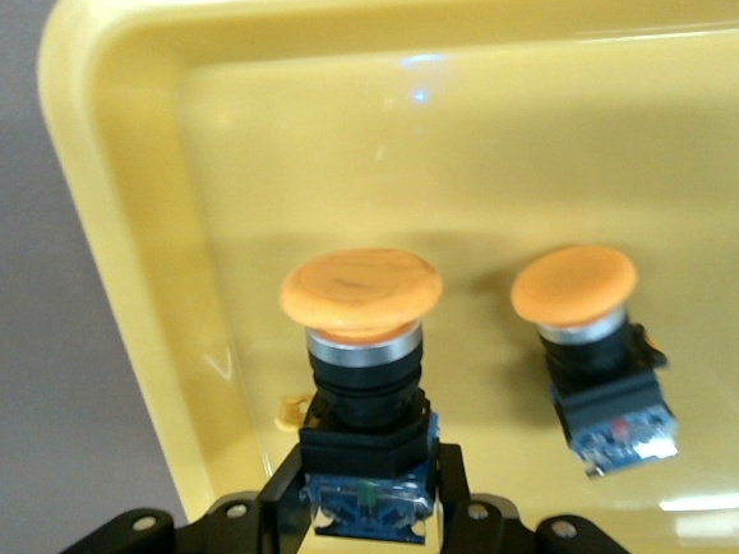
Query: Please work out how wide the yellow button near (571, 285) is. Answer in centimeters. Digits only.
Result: 3.8
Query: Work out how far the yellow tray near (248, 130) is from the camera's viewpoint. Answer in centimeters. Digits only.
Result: 16.1
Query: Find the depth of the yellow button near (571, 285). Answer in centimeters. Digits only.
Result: 15.5
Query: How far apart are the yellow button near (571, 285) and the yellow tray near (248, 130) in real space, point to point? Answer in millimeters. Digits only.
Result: 116
